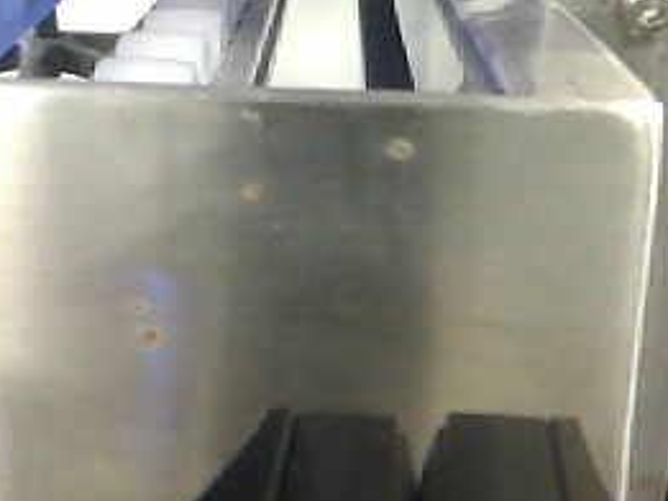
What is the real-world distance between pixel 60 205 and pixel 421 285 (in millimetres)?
51

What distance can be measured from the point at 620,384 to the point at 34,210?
0.086 meters

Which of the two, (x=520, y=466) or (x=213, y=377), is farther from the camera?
(x=213, y=377)

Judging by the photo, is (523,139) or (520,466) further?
(523,139)

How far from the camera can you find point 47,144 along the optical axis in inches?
6.71

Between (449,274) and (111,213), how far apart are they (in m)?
0.047

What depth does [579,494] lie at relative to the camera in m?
0.099

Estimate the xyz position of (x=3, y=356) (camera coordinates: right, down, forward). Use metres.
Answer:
(-0.045, 0.015, 0.177)

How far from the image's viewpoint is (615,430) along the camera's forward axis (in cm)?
18.3

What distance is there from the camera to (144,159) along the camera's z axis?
0.172 m

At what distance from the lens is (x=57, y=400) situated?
18.0cm

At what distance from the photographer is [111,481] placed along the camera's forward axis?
0.184 metres

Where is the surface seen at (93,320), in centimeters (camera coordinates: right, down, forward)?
(-3.3, 1.0, 17.7)

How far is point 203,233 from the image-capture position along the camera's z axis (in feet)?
0.572

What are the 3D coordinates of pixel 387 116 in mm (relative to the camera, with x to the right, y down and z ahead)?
(7, -18, 168)

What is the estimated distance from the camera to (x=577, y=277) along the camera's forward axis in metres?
0.177

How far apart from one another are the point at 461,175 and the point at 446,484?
0.263 ft

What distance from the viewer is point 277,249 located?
175 millimetres

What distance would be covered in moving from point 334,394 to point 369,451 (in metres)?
0.074

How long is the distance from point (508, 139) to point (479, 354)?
32 mm
